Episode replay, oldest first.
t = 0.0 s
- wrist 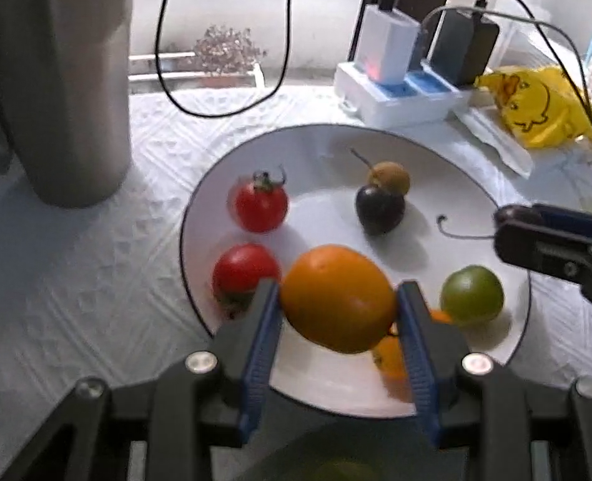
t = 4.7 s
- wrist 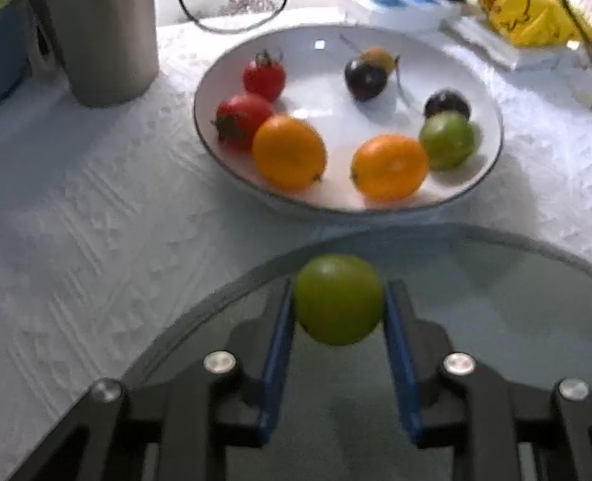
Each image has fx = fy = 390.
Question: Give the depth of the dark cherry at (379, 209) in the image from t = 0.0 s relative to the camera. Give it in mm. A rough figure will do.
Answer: 197 mm.

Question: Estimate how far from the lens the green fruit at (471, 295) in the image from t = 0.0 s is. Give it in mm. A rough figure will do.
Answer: 163 mm.

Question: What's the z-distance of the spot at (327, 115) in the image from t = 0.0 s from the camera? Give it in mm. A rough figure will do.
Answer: 296 mm.

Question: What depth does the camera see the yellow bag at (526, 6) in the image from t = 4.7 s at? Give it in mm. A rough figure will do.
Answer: 242 mm.

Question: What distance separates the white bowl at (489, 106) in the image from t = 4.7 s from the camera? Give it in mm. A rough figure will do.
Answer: 199 mm.

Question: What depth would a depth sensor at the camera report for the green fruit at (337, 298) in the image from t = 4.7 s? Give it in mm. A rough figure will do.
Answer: 107 mm.

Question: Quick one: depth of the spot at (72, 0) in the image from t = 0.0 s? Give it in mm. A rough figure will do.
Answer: 114 mm.

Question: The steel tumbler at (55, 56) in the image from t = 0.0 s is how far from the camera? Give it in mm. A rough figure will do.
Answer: 128 mm.

